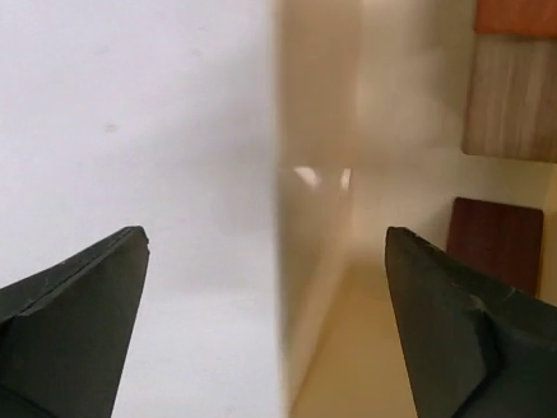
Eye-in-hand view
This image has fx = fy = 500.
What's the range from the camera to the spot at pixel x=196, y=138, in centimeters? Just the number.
21.9
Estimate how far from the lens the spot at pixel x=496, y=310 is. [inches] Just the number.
3.3
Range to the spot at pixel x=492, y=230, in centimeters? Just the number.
16.2
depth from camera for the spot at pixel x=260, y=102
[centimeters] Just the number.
20.0
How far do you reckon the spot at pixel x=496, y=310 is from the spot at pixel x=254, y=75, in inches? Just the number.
5.5
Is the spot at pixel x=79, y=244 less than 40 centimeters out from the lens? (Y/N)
Y
